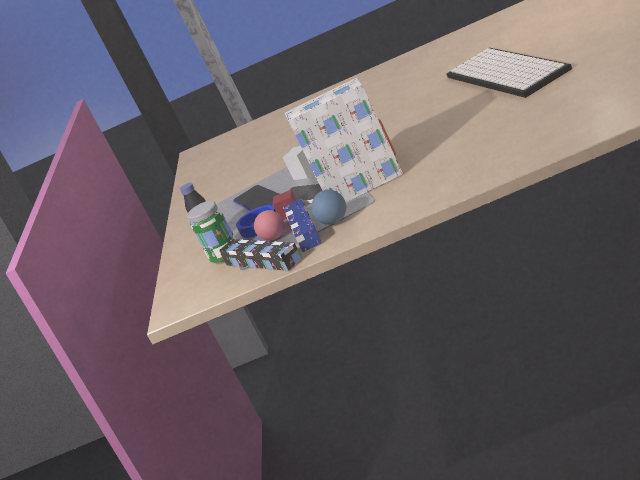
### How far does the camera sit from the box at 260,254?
9.0 ft.

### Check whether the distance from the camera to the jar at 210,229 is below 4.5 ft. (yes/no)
No.

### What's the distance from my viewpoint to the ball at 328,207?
9.0 ft.

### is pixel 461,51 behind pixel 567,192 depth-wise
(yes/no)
No.

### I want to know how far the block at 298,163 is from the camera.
10.1 ft.

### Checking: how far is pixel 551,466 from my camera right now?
10.7 ft.

